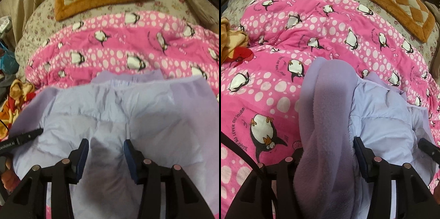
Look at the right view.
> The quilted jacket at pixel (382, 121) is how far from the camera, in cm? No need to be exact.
Close to 13 cm.
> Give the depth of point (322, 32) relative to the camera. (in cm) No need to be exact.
20 cm or so.
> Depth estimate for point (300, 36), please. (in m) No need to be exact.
It's 0.20 m away.
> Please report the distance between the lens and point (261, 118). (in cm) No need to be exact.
It's roughly 10 cm from the lens.
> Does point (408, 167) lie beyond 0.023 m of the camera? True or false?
True.
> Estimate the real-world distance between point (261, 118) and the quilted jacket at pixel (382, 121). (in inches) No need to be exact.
Close to 6 in.
